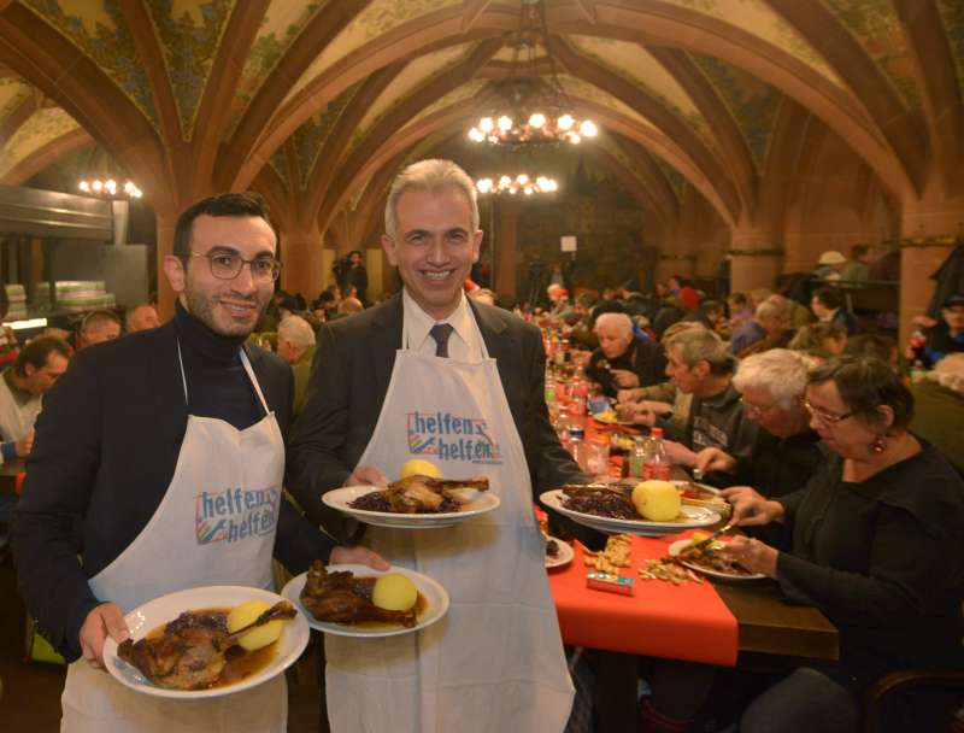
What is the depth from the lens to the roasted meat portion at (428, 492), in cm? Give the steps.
Opposite edges: (366, 493), (484, 492)
True span across the line of sight ~ 24.0 cm
Span in the image = sqrt((484 - 366)**2 + (493 - 492)**2) = 118 px
Focal length ~ 770 px
Depth = focal length * true span / span in the image = 770 * 24.0 / 118 = 156.6 cm
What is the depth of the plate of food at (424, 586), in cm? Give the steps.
Opposite edges: (281, 596), (450, 603)
True span across the line of sight ~ 33.7 cm
Span in the image = sqrt((450 - 281)**2 + (603 - 596)**2) = 169 px
Depth = focal length * true span / span in the image = 770 * 33.7 / 169 = 153.5 cm
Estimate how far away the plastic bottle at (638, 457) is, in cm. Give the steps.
Opposite edges: (639, 436), (634, 478)
True span across the line of sight ~ 19.5 cm
Span in the image = sqrt((639 - 634)**2 + (478 - 436)**2) = 42 px
Depth = focal length * true span / span in the image = 770 * 19.5 / 42 = 357.5 cm
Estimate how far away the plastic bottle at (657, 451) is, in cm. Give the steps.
Opposite edges: (657, 427), (656, 479)
True span across the line of sight ~ 23.5 cm
Span in the image = sqrt((657 - 656)**2 + (479 - 427)**2) = 52 px
Depth = focal length * true span / span in the image = 770 * 23.5 / 52 = 348.0 cm
